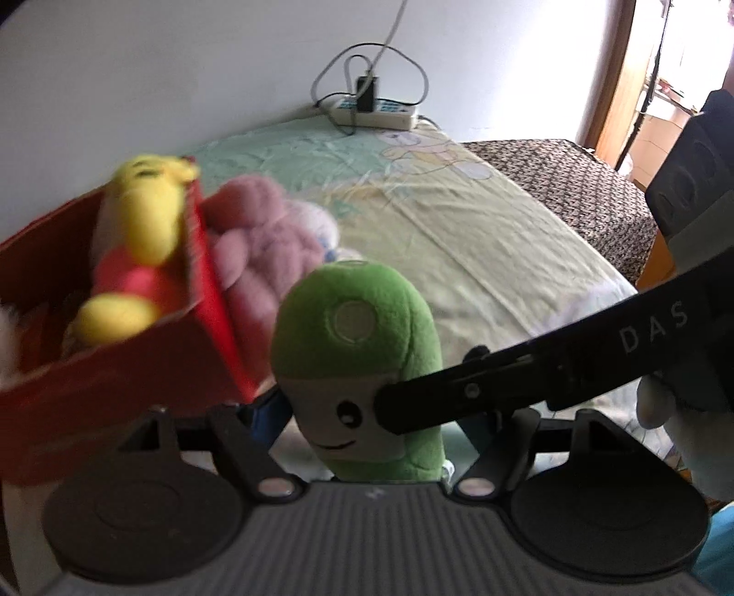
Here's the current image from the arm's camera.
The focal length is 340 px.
Q: quick q: the bed at pixel (459, 220) farther from cam than the brown patterned cover at pixel (574, 184)? Yes or no?
A: no
Q: What's the distance to the yellow plush bear at pixel (142, 229) from the camera position in cm?
A: 15 centimetres
Q: Depth of the green plush toy at pixel (363, 367) from the viewer in cm?
A: 11 centimetres
Q: What's farther from the viewpoint: the pink plush at pixel (262, 248) or the white power strip at pixel (376, 113)?
A: the white power strip
Q: Camera-to-red box at pixel (115, 381) range in cm?
A: 14 centimetres
Q: Report the depth value at point (488, 113). [cm]
A: 85 centimetres
